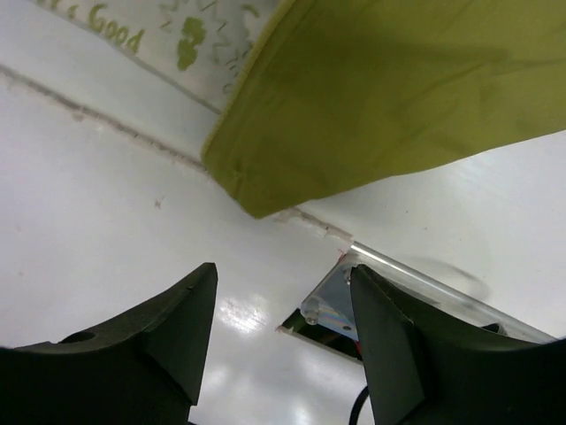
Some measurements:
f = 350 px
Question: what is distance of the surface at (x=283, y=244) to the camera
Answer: roughly 9.0 inches

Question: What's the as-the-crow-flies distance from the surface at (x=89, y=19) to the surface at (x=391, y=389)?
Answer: roughly 7.7 inches

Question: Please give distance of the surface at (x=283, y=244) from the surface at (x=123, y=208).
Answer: roughly 4.5 inches

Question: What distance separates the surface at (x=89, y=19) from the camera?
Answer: roughly 6.3 inches

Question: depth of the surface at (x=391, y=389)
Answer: roughly 3.6 inches

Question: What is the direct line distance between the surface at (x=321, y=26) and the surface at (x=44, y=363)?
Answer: roughly 5.1 inches

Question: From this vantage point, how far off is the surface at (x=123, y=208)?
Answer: roughly 9.5 inches

